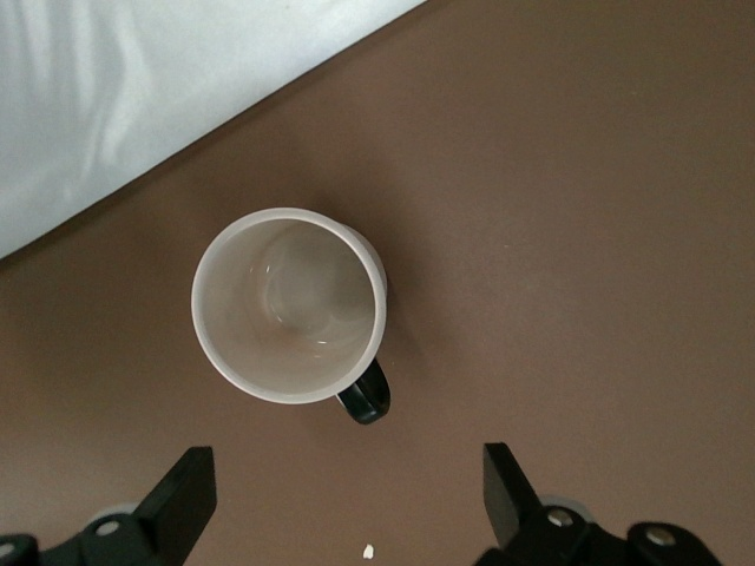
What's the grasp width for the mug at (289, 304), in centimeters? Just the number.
9.5
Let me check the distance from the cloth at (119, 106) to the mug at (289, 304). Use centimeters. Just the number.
17.0
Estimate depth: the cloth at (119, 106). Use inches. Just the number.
11.6
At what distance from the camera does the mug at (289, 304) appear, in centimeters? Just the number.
30.3
